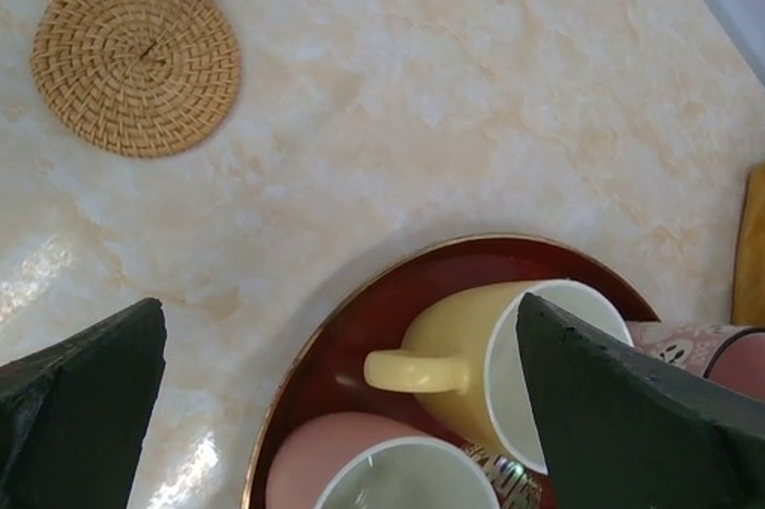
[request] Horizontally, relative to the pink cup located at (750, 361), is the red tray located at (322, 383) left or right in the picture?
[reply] left
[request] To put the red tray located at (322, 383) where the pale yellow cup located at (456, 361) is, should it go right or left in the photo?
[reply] right
